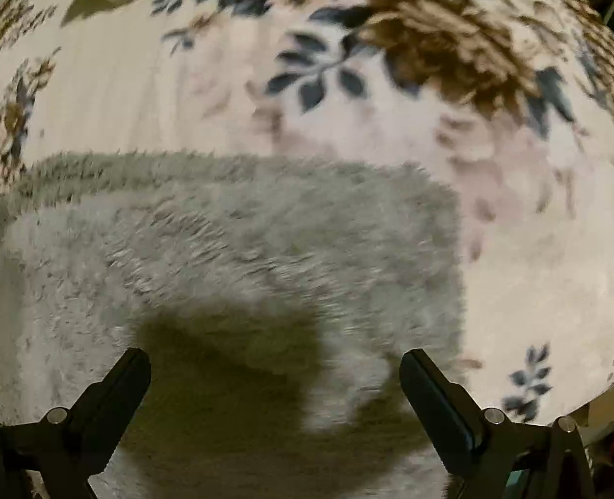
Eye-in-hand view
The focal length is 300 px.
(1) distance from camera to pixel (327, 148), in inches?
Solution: 6.6 inches
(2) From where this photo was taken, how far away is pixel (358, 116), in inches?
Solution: 6.8 inches
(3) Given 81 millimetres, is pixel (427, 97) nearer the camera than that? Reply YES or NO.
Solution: NO
